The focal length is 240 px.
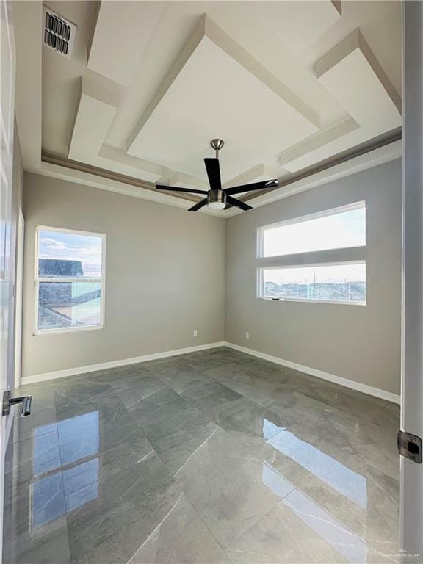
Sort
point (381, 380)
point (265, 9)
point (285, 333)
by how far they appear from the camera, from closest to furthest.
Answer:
point (265, 9) < point (381, 380) < point (285, 333)

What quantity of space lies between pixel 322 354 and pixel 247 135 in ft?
10.5

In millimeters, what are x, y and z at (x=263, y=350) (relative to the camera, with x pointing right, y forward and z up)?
(993, 4535, -1317)

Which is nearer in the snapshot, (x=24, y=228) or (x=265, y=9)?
(x=265, y=9)

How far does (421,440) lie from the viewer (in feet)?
1.80

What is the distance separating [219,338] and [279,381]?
6.88 feet

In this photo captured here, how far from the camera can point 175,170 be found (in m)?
3.50

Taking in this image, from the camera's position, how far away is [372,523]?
1425 mm

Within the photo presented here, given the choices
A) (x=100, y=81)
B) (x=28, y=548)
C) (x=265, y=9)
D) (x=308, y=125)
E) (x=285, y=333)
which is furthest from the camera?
(x=285, y=333)

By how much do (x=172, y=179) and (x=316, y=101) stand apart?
7.21 ft

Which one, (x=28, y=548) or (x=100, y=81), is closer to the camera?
(x=28, y=548)

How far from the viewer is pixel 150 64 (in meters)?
1.94

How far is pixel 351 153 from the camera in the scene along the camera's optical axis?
318 cm

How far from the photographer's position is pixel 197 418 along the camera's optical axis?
2.49 meters

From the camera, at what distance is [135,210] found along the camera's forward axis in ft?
13.9

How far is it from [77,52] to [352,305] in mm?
3984

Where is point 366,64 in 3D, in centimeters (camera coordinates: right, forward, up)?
(118, 179, 165)

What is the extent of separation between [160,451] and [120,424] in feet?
2.08

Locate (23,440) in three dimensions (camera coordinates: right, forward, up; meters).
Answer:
(-1.70, 2.13, -1.43)

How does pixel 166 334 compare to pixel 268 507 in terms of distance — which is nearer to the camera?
pixel 268 507

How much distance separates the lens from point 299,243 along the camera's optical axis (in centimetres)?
409

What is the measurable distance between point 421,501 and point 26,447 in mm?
2733

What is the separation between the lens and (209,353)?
15.8ft
